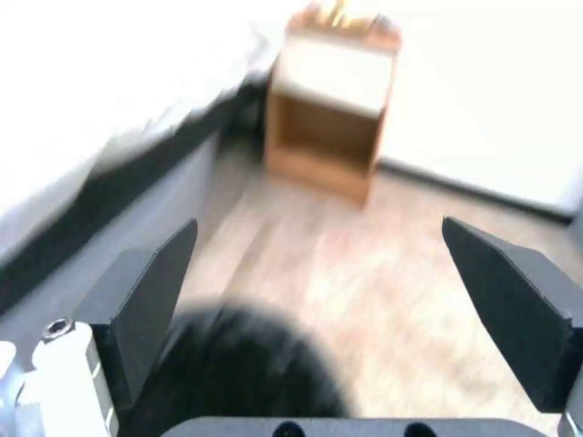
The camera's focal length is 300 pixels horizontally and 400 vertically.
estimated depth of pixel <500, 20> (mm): 1039
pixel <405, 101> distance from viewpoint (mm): 1226
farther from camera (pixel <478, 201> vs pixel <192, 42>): pixel <478, 201>
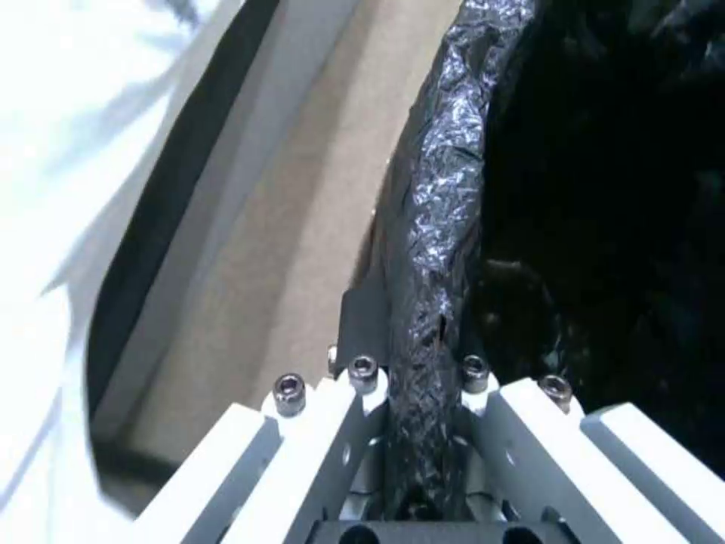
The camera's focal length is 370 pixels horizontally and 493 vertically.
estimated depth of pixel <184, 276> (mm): 526
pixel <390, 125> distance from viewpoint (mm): 646
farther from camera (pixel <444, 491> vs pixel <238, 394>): pixel <238, 394>
